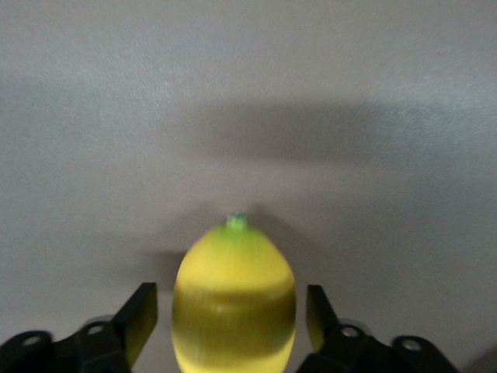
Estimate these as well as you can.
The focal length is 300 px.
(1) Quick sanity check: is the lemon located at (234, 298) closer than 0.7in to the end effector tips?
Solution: No.
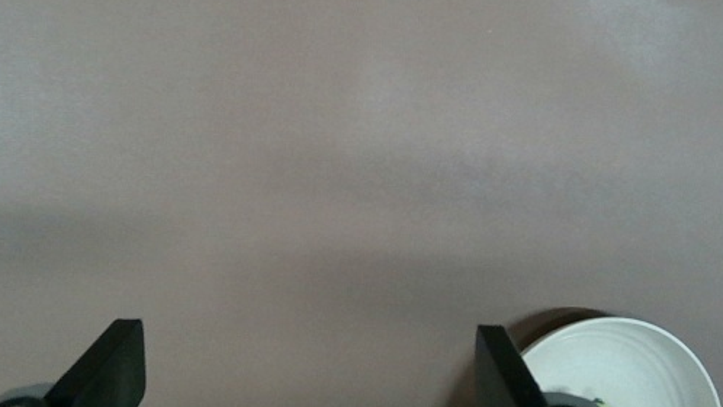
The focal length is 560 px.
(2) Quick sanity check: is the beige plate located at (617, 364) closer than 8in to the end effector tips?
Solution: No.
